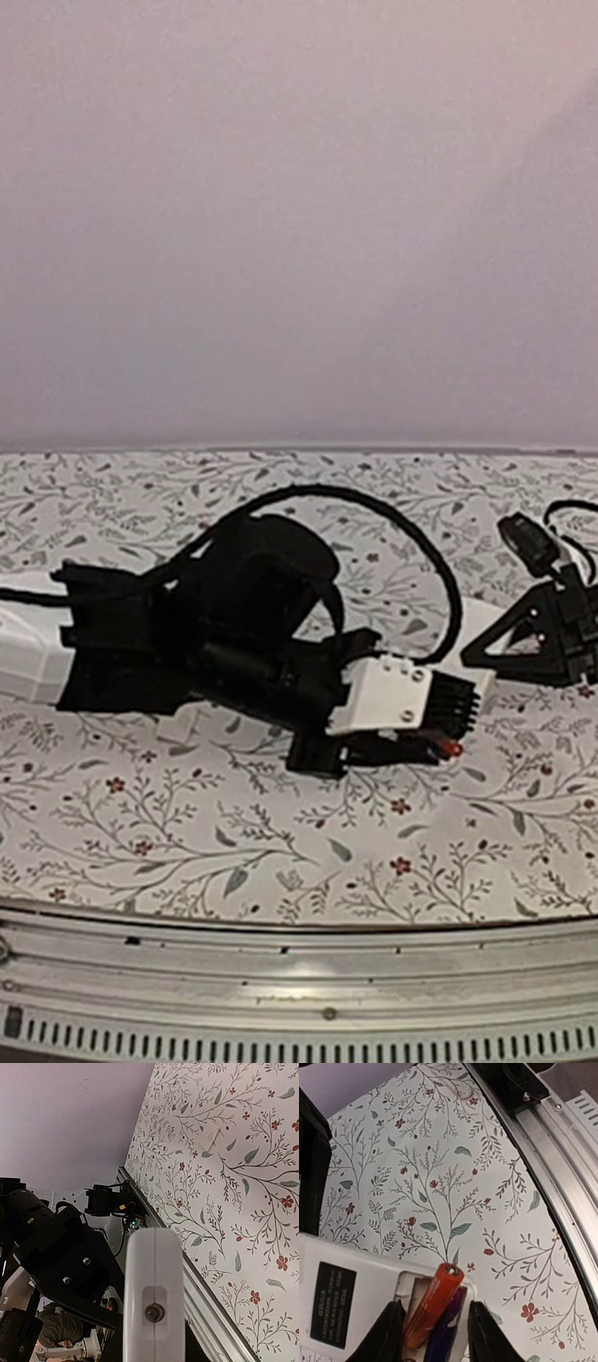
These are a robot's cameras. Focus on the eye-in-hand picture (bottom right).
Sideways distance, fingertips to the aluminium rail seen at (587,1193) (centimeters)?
16.7 right
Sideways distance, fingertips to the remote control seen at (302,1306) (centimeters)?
5.7 left
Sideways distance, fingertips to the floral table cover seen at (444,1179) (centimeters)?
1.2 right
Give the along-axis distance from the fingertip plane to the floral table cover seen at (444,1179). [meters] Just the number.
0.243
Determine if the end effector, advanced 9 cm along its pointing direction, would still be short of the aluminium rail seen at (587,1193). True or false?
true
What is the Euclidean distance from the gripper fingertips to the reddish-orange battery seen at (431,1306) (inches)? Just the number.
0.4
